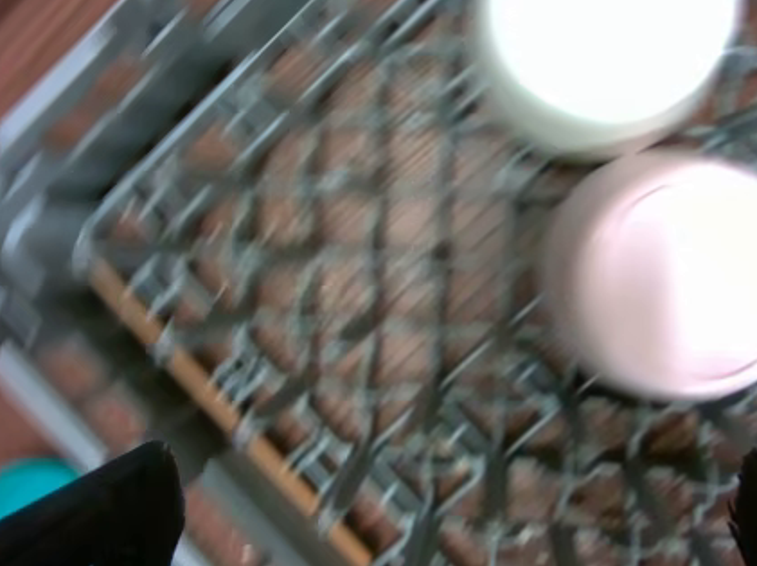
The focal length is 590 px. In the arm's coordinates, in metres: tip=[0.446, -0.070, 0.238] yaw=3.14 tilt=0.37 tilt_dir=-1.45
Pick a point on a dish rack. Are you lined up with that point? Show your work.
Dish rack: at (338, 283)
Where the gripper would land: (479, 299)
Error right in the image ~ -0.080 m
Error up in the image ~ 0.008 m
Image right, in the arm's axes = (cos(yaw), sin(yaw)) = (cos(3.14), sin(3.14)) = (-1.000, 0.002)
Image up, in the arm's axes = (-sin(yaw), cos(yaw)) = (-0.002, -1.000)
Move = error right * image right + error up * image up = -0.080 * (-1.000, 0.002) + 0.008 * (-0.002, -1.000) = (0.080, -0.008) m
Goal = tip + move = (0.446, -0.070) + (0.080, -0.008) = (0.526, -0.078) m
Length of the move = sqrt(0.080**2 + (-0.008)**2) = 0.080 m
Lined up (within 0.02 m)? 0.080 >= 0.02, so no
